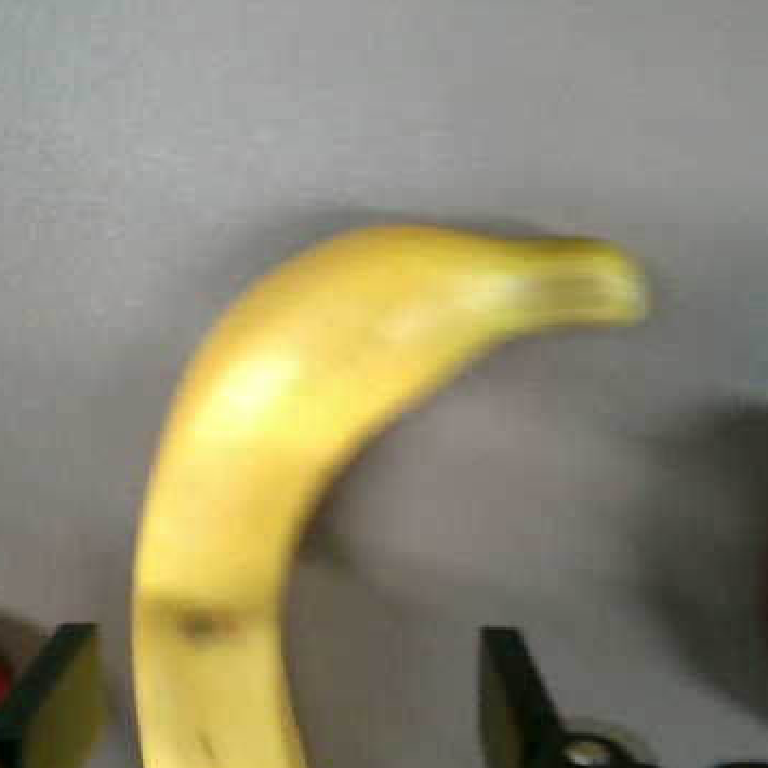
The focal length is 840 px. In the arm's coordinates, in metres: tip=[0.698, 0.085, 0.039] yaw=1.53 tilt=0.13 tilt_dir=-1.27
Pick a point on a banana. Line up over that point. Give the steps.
Banana: pixel (256, 470)
Where the gripper would land: (320, 595)
Offset right in the image ~ -0.008 m
Offset up in the image ~ 0.041 m
Image right, in the arm's axes = (cos(yaw), sin(yaw)) = (cos(1.53), sin(1.53)) = (0.041, 0.999)
Image up, in the arm's axes = (-sin(yaw), cos(yaw)) = (-0.999, 0.041)
Move = offset right * image right + offset up * image up = -0.008 * (0.041, 0.999) + 0.041 * (-0.999, 0.041) = (-0.041, -0.006) m
Target = tip + move = (0.698, 0.085) + (-0.041, -0.006) = (0.657, 0.079) m
Distance to move = sqrt((-0.041)**2 + (-0.006)**2) = 0.041 m
Lined up before the move (within 0.02 m)? 0.041 >= 0.02, so no
